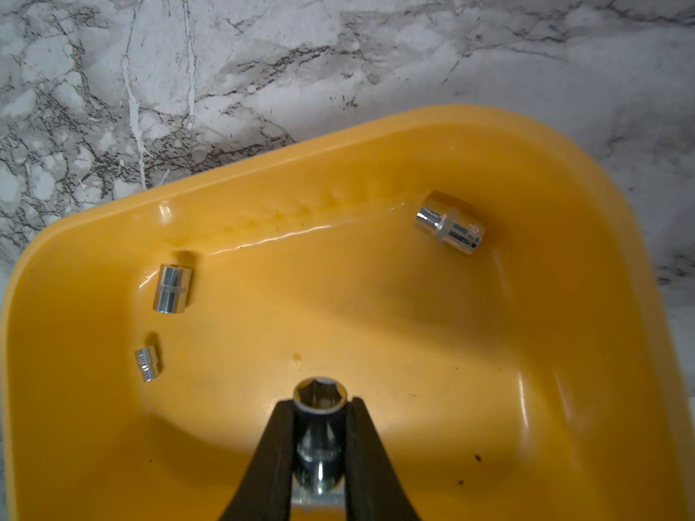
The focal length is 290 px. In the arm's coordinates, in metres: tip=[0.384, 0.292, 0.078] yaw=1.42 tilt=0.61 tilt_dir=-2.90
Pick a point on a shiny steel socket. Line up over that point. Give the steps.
Shiny steel socket: at (319, 440)
Spot straight below the gripper: (322, 420)
Offset right in the image ~ 0.004 m
Offset up in the image ~ 0.002 m
Image right, in the arm's axes = (cos(yaw), sin(yaw)) = (cos(1.42), sin(1.42)) = (0.150, 0.989)
Image up, in the arm's axes = (-sin(yaw), cos(yaw)) = (-0.989, 0.150)
Move = offset right * image right + offset up * image up = 0.004 * (0.150, 0.989) + 0.002 * (-0.989, 0.150) = (-0.001, 0.004) m
Goal = tip + move = (0.384, 0.292) + (-0.001, 0.004) = (0.383, 0.296) m
Length of the move = sqrt((-0.001)**2 + 0.004**2) = 0.004 m
Lined up before moving (within 0.02 m)? 0.004 < 0.02, so yes
